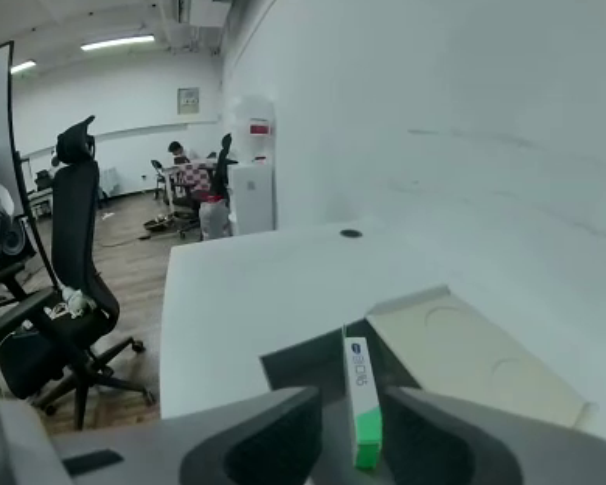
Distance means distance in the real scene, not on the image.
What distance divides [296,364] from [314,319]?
115mm

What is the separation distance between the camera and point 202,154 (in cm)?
503.4

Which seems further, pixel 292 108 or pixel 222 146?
pixel 222 146

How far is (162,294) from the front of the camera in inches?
67.19

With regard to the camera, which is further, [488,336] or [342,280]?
[342,280]

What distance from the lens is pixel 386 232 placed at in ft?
2.290

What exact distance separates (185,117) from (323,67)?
16.310ft

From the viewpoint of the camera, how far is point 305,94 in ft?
3.738

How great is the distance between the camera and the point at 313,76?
3.429 feet

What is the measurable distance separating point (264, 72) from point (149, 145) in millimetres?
4111

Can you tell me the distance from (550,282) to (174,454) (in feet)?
1.725

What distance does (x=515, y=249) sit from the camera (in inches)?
13.39

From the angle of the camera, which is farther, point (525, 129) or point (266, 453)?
point (525, 129)

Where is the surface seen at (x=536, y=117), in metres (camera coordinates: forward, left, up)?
(0.273, -0.399, 0.246)

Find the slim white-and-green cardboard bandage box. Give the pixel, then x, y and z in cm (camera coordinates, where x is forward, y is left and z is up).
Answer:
(356,378), at (17.0, -4.1, -11.2)

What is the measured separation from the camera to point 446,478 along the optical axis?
0.141 ft

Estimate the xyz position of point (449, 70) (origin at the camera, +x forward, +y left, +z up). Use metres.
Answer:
(0.427, -0.320, 0.421)

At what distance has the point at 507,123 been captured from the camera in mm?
329
